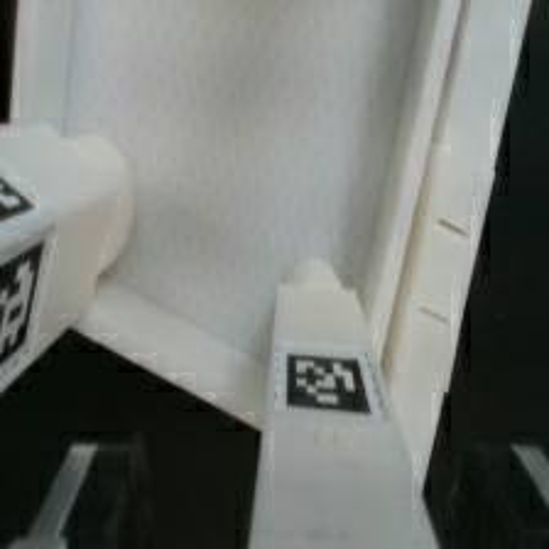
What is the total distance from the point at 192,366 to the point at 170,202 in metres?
0.042

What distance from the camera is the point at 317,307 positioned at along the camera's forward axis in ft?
0.431

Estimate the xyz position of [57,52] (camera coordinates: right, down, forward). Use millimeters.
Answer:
(-90, -50, 159)

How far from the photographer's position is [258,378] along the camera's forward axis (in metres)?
0.172

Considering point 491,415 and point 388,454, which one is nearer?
point 388,454

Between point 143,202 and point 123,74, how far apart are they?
31 millimetres

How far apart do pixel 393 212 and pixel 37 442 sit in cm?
17.8

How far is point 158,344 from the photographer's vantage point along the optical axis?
16.2cm

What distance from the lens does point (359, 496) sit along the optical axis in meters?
0.075

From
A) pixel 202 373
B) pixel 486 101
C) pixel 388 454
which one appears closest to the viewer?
pixel 388 454

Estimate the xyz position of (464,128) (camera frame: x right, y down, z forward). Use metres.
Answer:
(0.065, -0.028, 0.137)

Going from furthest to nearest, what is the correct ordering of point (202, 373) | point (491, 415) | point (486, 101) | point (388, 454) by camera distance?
1. point (491, 415)
2. point (202, 373)
3. point (486, 101)
4. point (388, 454)

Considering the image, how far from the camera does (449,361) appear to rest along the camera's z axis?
0.148m

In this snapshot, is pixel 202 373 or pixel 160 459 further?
pixel 160 459

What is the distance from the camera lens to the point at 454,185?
139 mm

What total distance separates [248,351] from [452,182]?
9.4cm

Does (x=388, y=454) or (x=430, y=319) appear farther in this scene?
(x=430, y=319)

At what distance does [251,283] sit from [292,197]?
29 mm

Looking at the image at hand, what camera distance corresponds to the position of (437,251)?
0.143 metres

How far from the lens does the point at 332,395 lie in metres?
0.082

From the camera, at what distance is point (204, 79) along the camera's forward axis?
0.162 meters

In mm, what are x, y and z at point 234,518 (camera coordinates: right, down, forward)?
(-22, 69, 192)

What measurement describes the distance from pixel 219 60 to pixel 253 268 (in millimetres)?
52
